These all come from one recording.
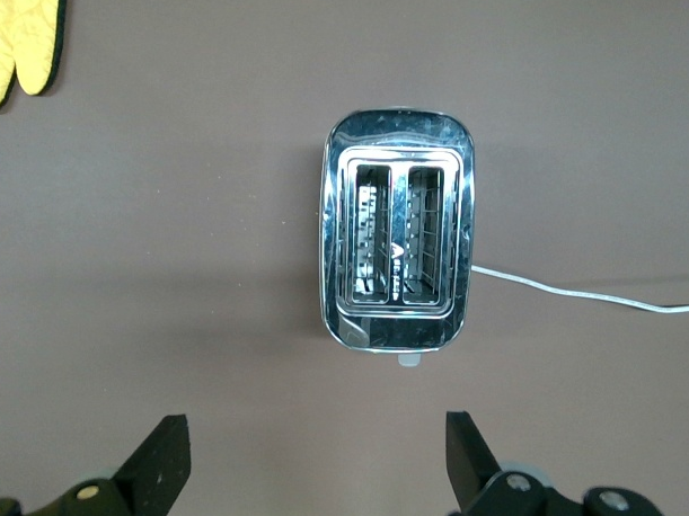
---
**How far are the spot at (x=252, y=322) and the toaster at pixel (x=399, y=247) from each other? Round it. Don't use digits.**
thirty centimetres

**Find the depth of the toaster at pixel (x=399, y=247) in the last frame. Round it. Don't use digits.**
forty-four centimetres

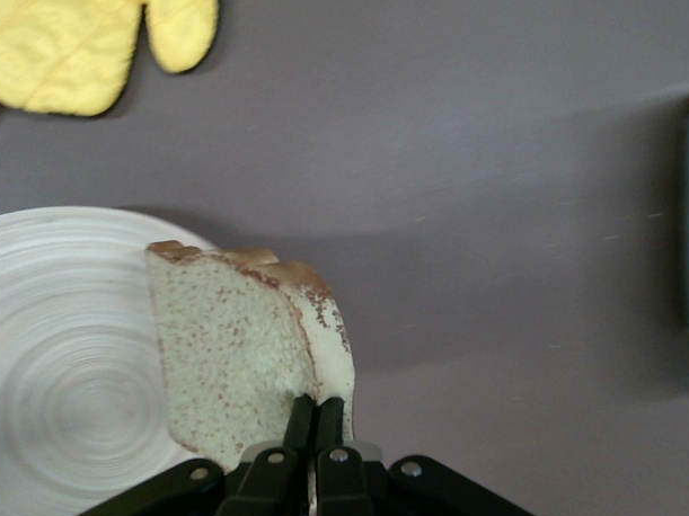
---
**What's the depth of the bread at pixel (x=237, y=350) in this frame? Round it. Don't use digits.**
eighteen centimetres

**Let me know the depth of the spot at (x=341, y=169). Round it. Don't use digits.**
thirty-four centimetres

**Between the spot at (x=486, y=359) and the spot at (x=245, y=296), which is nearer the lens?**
the spot at (x=245, y=296)

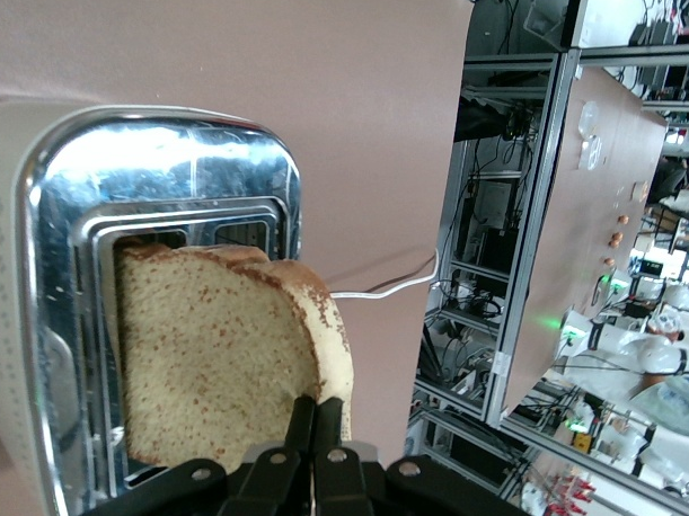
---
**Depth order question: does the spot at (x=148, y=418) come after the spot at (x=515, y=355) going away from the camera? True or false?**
false

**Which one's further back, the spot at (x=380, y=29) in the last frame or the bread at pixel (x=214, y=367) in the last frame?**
the spot at (x=380, y=29) in the last frame

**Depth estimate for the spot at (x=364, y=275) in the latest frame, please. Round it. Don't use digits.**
sixty-six centimetres

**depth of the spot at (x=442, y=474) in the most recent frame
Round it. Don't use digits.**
eleven centimetres

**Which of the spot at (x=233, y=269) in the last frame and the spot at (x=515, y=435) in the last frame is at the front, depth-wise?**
the spot at (x=233, y=269) in the last frame

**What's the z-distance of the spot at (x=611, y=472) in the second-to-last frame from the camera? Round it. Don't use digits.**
forty-one centimetres

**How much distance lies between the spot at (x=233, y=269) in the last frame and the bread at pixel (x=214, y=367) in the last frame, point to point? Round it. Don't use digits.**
four centimetres

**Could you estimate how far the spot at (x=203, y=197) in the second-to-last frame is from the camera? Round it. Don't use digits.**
thirty-three centimetres

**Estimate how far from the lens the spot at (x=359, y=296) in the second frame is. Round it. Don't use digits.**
thirty-five centimetres

